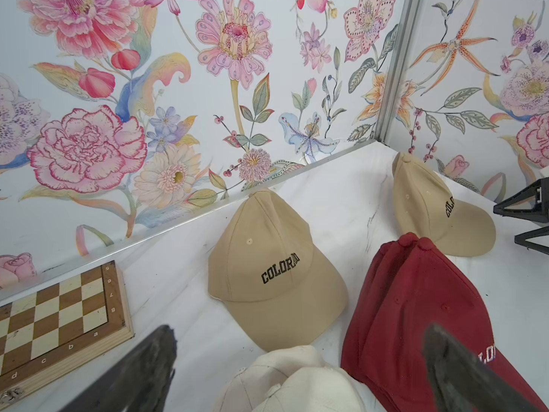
- Where in the image can you see the checkered wooden chessboard?
- (30, 327)
